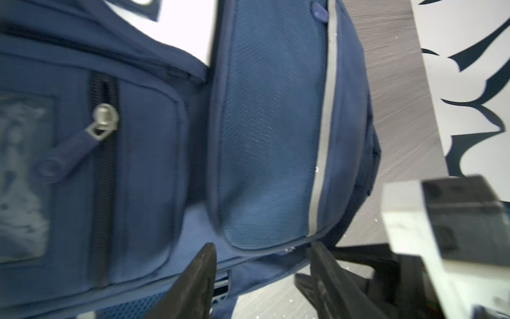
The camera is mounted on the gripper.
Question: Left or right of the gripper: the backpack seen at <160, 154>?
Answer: Left.

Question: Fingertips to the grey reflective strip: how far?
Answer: Approximately 5.6 inches.

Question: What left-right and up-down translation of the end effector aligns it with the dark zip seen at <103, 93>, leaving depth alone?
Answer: Left by 3.2 inches and up by 2.9 inches.

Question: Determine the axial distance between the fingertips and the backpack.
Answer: Approximately 1.5 inches.

